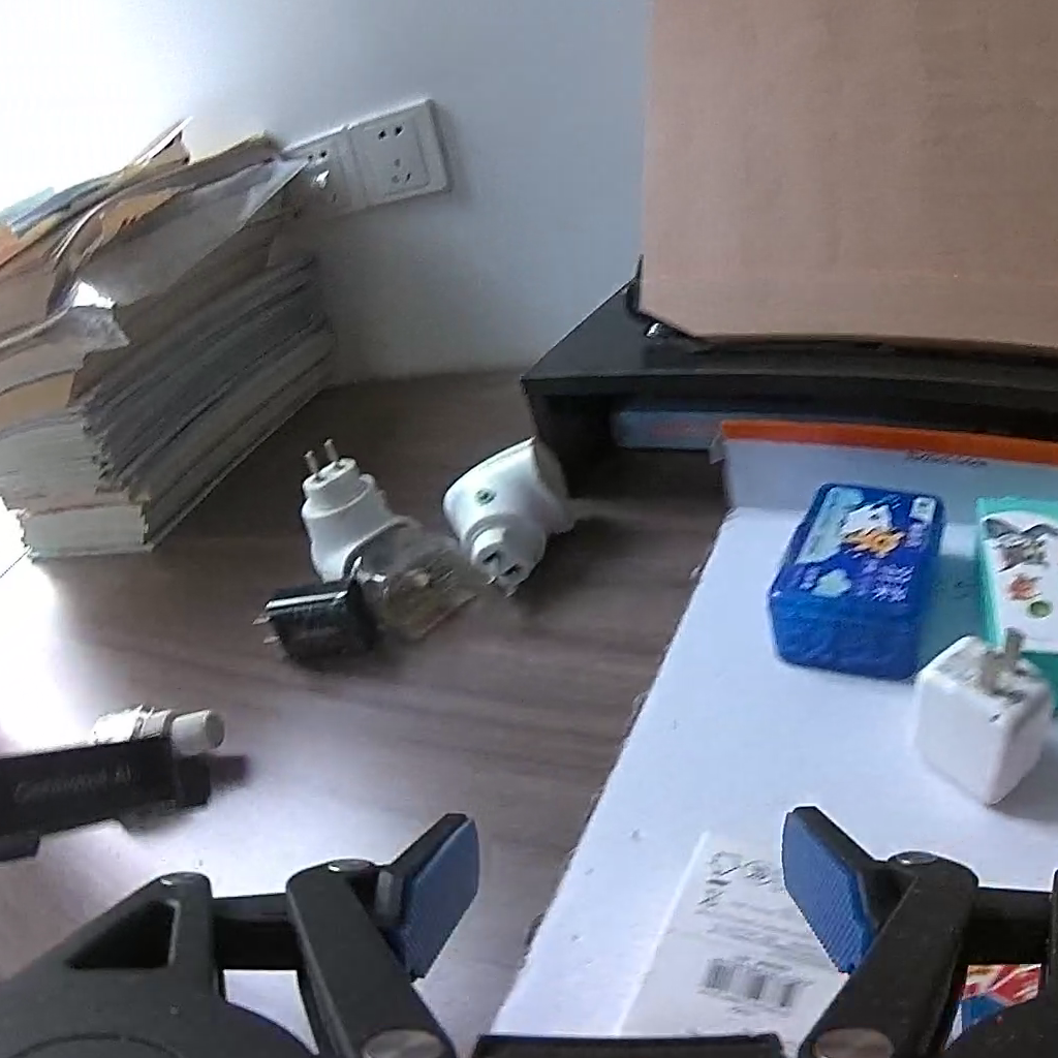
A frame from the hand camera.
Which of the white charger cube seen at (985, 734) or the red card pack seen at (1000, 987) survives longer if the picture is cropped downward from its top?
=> The red card pack
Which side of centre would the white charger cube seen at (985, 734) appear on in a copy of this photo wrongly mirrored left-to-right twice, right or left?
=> Right
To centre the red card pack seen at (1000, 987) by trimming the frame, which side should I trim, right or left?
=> Left
